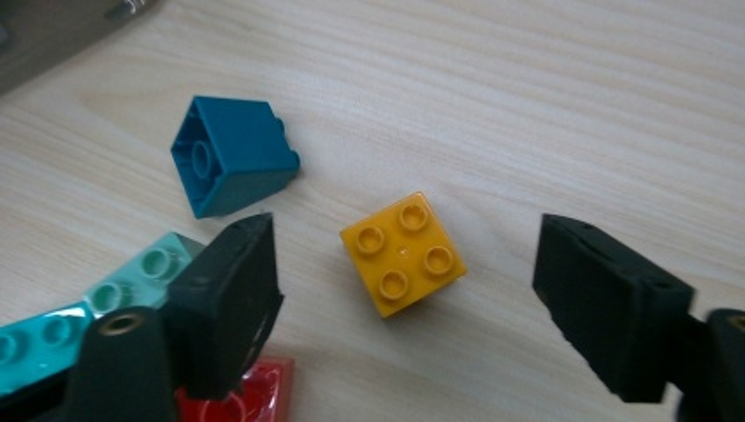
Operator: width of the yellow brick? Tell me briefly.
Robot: About 3.1 cm, judging by the image.
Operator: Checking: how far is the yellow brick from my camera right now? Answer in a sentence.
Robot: Its depth is about 12.5 cm.
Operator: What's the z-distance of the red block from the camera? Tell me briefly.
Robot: Depth: 10.2 cm.
